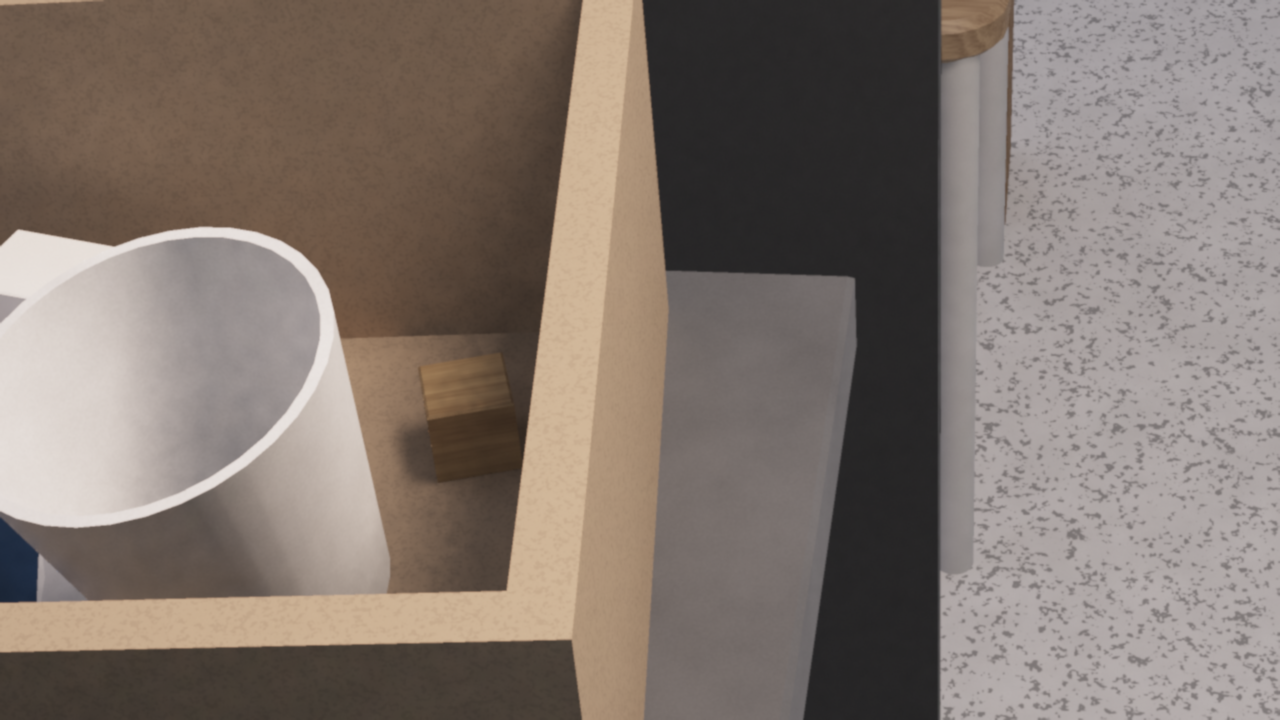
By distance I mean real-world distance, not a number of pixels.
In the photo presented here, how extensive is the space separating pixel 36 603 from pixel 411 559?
18.4cm

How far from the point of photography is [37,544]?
1.673ft

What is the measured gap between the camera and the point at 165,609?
453 millimetres

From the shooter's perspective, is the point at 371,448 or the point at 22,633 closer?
the point at 22,633

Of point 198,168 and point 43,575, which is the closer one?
point 43,575

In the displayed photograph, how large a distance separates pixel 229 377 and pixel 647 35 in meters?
0.437

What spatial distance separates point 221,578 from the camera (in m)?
0.514

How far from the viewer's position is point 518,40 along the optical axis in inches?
25.43

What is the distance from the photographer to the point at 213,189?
2.233 ft

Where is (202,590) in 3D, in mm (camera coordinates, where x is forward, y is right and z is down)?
(515, -94, 50)

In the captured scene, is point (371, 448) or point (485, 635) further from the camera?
point (371, 448)

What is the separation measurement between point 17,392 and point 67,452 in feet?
0.069

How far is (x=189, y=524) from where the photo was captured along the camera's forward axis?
495 mm

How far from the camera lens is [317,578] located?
0.533 metres

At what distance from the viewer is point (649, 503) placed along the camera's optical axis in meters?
0.623

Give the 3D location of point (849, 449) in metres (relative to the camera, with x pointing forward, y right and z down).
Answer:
(1.094, 0.096, 0.041)

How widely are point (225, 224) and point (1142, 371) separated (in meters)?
1.322
